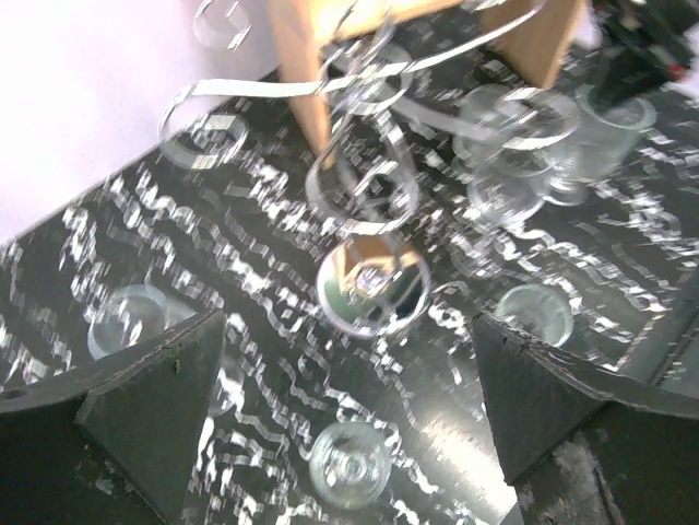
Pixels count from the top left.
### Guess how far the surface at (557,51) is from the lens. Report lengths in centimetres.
about 64.0 cm

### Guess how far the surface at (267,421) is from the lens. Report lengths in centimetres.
about 48.3 cm

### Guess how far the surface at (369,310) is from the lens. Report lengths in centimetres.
about 53.1 cm

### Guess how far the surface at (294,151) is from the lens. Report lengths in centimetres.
about 67.1 cm

